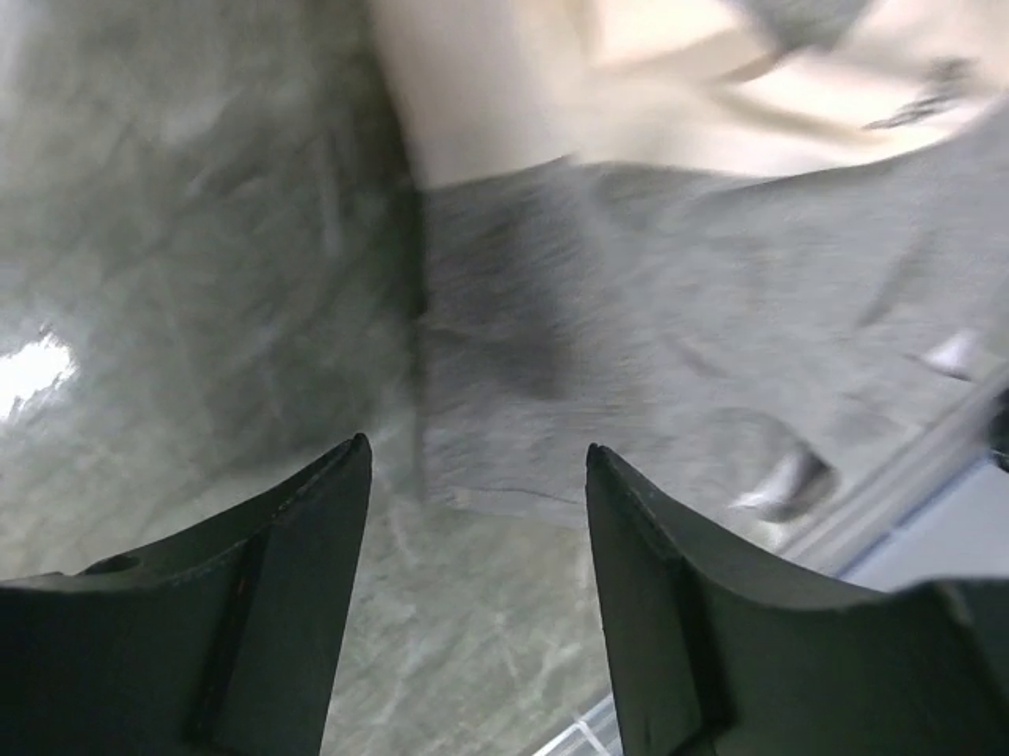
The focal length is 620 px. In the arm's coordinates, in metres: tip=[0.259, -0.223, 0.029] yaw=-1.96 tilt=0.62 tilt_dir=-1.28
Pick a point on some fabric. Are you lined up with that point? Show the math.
Fabric: at (662, 347)
Where the gripper would land if lowered straight down: (440, 411)
Error right in the image: about 0.077 m
Error up in the image: about 0.002 m
Image right, in the arm's axes = (cos(yaw), sin(yaw)) = (cos(-1.96), sin(-1.96)) = (-0.379, -0.925)
Image up, in the arm's axes = (-sin(yaw), cos(yaw)) = (0.925, -0.379)
Move = error right * image right + error up * image up = 0.077 * (-0.379, -0.925) + 0.002 * (0.925, -0.379) = (-0.027, -0.072) m
Goal = tip + move = (0.259, -0.223) + (-0.027, -0.072) = (0.232, -0.295) m
Distance to move = sqrt((-0.027)^2 + (-0.072)^2) = 0.077 m
Lined up (within 0.02 m)? 0.077 >= 0.02, so no
